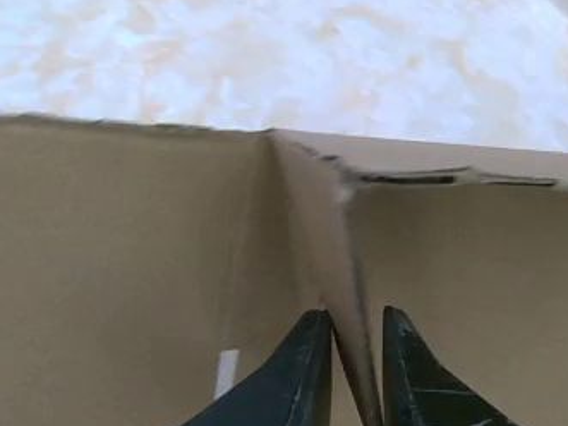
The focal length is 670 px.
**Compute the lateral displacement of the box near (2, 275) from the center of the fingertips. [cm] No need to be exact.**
From here, 11 cm left.

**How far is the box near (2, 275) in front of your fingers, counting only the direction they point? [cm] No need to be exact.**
About 4 cm, forward only.

